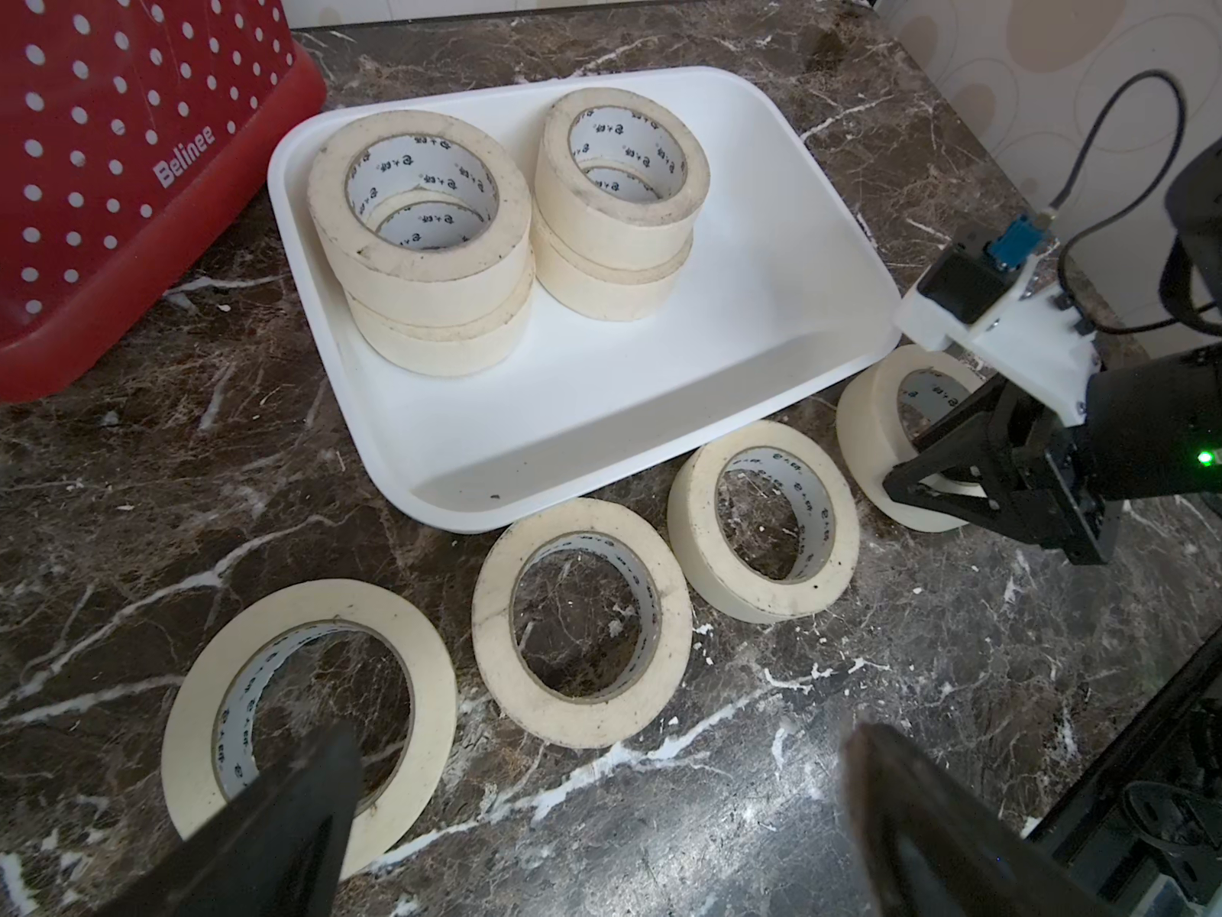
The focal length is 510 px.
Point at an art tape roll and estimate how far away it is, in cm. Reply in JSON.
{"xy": [594, 526], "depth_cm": 28.1}
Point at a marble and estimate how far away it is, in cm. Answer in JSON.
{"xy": [85, 523], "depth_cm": 26.0}
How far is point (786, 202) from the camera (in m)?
0.396
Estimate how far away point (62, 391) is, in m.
0.278
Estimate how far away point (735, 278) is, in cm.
41.5
